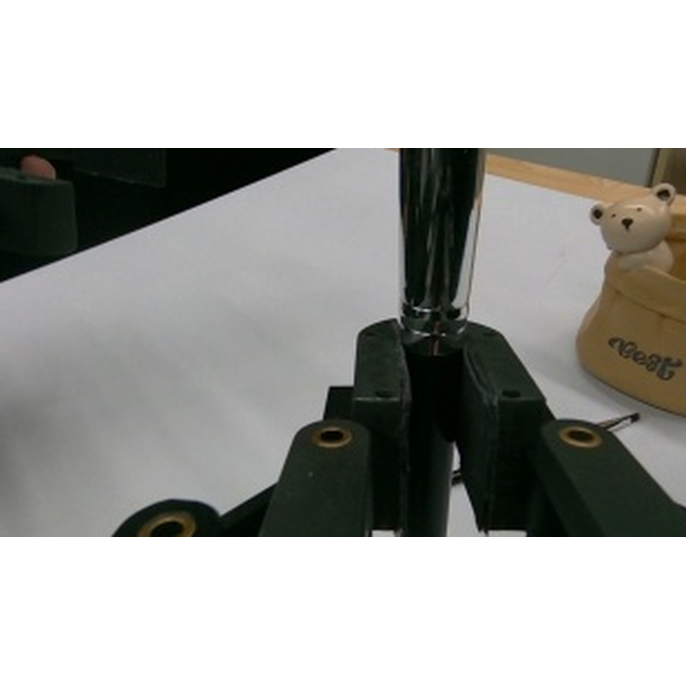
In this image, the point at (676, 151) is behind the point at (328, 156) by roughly 0.65m.
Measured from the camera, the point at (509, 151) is 1.52m away.
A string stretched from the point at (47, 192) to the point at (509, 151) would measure 1.63m.
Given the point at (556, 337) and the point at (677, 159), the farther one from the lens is the point at (677, 159).
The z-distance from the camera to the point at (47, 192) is 0.15m.
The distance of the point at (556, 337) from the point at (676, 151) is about 1.36m.
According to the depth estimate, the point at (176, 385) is 0.31m from the camera.
